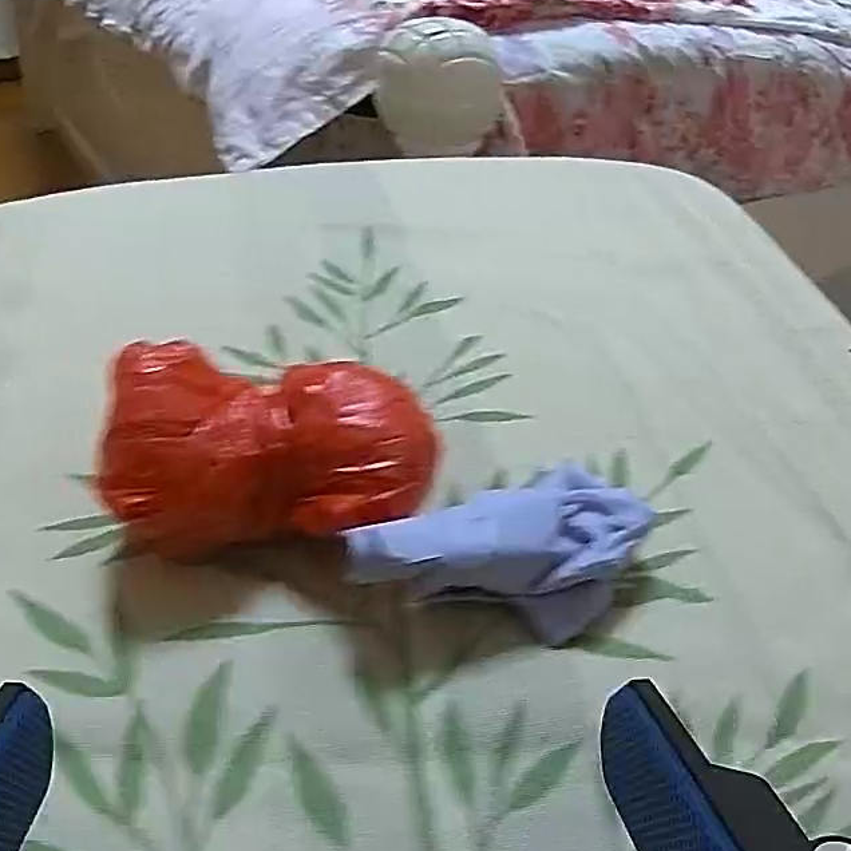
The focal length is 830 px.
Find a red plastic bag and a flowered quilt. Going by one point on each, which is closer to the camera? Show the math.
Red plastic bag: at (210, 458), depth: about 16.7 cm
Flowered quilt: at (745, 47), depth: about 67.5 cm
Depths: 16.7 < 67.5
Answer: red plastic bag
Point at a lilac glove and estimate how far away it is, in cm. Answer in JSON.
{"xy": [553, 542], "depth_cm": 17.1}
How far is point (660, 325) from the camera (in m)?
0.259
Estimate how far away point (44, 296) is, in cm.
27.3
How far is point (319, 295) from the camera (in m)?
0.268
